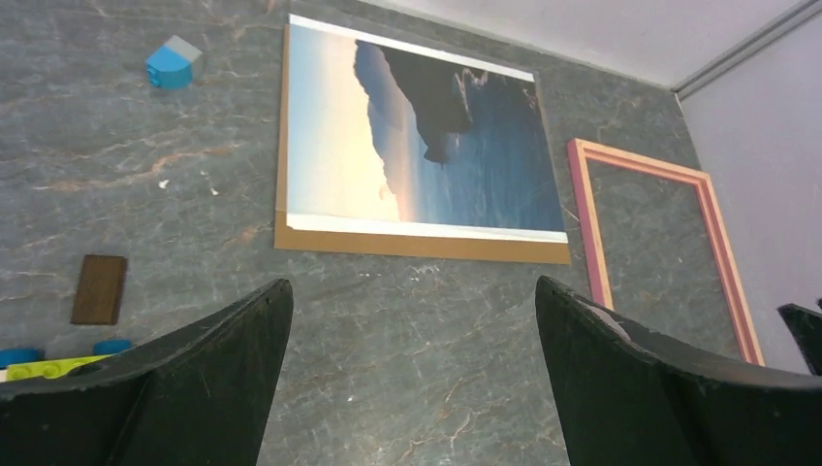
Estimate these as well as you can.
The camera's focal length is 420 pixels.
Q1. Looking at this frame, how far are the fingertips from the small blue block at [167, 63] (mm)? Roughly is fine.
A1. 429 millimeters.

